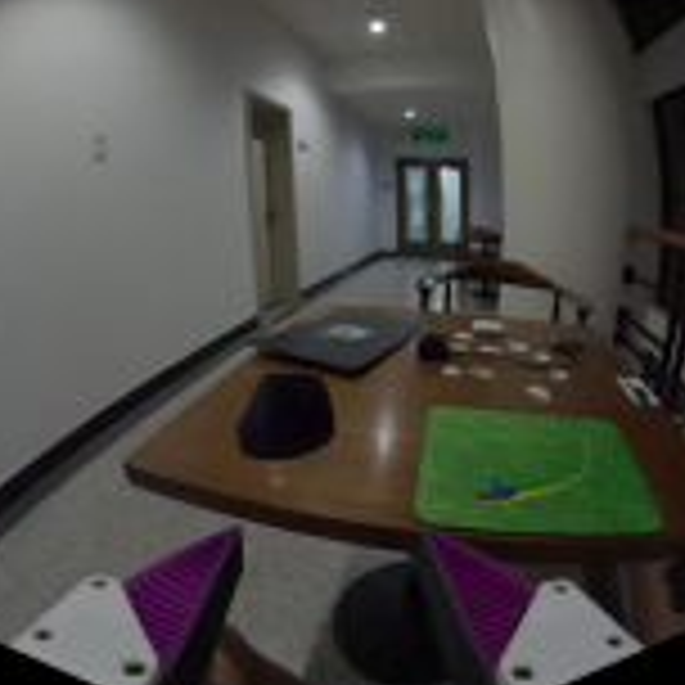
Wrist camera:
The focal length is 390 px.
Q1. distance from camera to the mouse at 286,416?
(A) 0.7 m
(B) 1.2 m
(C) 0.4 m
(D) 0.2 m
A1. C

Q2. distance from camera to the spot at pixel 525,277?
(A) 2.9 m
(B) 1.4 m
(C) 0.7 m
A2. B

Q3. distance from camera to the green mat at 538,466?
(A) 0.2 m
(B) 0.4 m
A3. B

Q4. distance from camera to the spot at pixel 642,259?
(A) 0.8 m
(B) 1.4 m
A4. B

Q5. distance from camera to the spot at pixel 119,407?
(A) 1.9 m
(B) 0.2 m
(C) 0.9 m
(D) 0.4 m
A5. A

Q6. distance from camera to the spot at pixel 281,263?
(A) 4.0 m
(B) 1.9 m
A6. A

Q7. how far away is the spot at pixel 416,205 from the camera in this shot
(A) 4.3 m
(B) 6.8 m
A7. B

